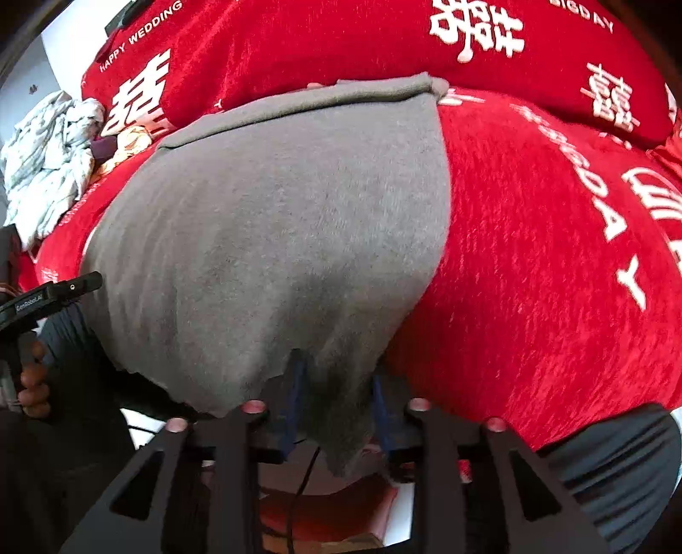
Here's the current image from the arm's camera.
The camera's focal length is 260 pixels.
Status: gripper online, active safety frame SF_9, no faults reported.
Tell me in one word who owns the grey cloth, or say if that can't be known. Unknown
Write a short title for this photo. Grey fabric on red wedding bedding
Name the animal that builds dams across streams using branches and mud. The beaver builds dams from branches and mud.
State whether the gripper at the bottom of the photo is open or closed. The gripper is open, with a gap between its jaws.
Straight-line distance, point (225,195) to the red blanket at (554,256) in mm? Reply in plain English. 216 mm
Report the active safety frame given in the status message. The active safety frame is SF_9.
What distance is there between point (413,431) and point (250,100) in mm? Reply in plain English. Roughly 660 mm in a straight line.
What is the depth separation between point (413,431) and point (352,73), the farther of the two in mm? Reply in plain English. Point (352,73) sits 306 mm further back.
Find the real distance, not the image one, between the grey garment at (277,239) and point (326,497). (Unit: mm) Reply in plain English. Around 367 mm.
